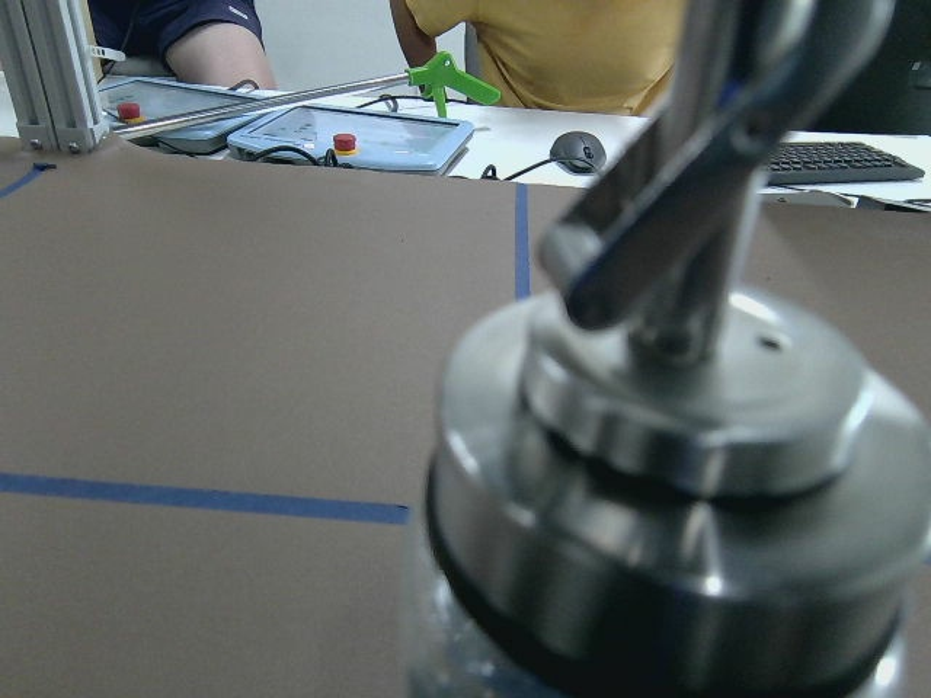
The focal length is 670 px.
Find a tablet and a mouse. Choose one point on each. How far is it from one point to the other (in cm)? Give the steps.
Tablet: at (389, 141), depth ≈ 91.5 cm
Mouse: at (576, 144), depth ≈ 96.0 cm
Difference across the image ≈ 26.3 cm
Depth difference = 96.0 - 91.5 = 4.5 cm
Distance = sqrt(difference across the image^2 + depth difference^2) = sqrt(26.3^2 + 4.5^2) = 26.7 cm
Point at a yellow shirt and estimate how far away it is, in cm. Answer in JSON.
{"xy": [554, 54], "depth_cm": 126.7}
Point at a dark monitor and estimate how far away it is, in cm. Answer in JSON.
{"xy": [888, 101], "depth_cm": 68.5}
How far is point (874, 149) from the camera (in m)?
1.063
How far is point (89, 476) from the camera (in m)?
0.279
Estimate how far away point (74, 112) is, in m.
0.562
